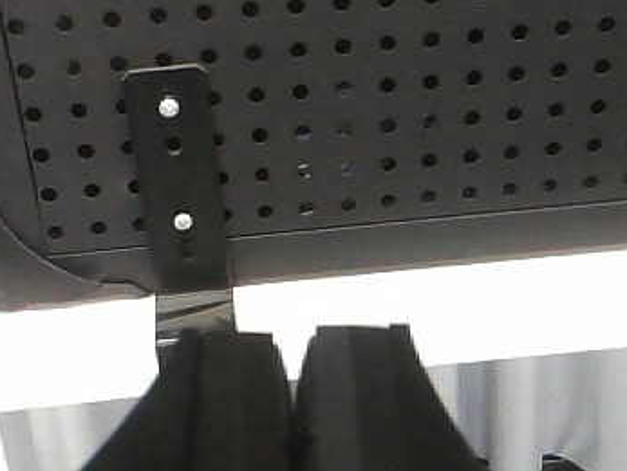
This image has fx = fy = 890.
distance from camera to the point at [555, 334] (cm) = 35.3
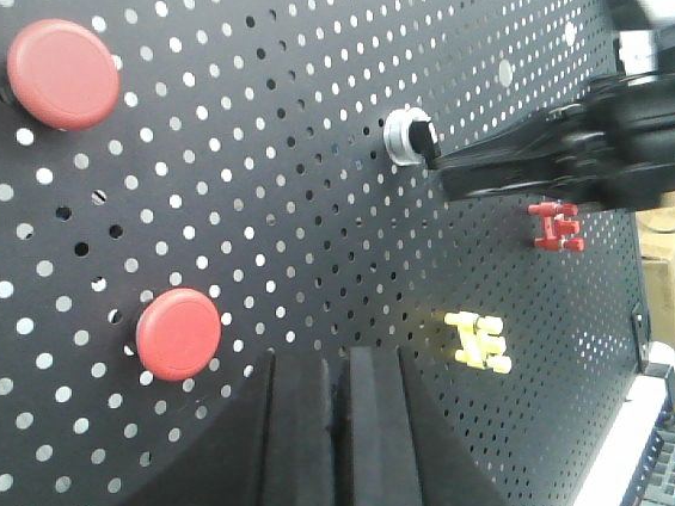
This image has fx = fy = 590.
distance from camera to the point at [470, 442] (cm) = 46.3
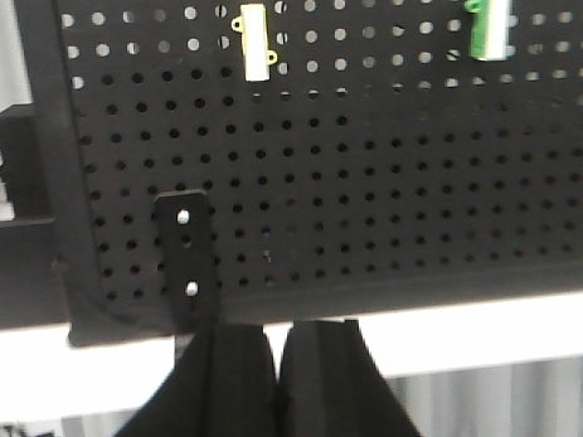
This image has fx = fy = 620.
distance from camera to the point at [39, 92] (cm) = 32.7
